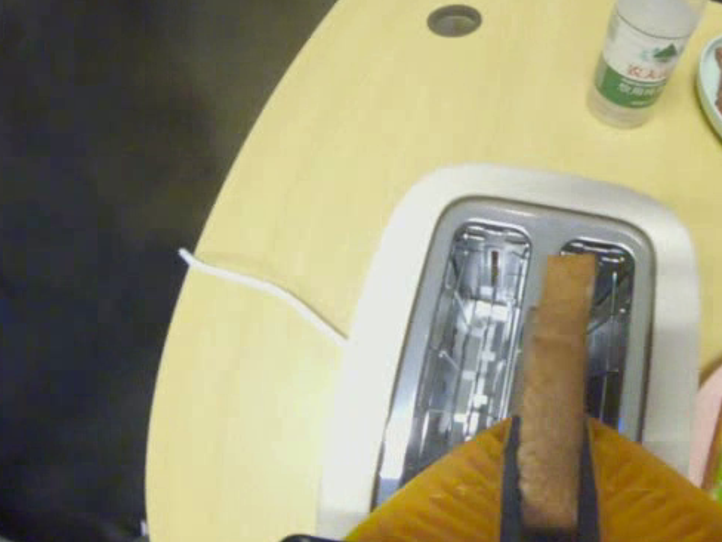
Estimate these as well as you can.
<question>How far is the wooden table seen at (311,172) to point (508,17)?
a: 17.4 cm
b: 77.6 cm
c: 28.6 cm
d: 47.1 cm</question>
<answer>c: 28.6 cm</answer>
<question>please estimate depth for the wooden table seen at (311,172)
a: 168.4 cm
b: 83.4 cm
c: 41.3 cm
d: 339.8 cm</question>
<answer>c: 41.3 cm</answer>
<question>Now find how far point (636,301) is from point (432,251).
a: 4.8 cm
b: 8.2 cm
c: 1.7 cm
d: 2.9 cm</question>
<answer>b: 8.2 cm</answer>
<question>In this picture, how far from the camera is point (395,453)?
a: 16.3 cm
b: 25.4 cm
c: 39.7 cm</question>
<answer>a: 16.3 cm</answer>
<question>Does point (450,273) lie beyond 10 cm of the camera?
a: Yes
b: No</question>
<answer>a: Yes</answer>
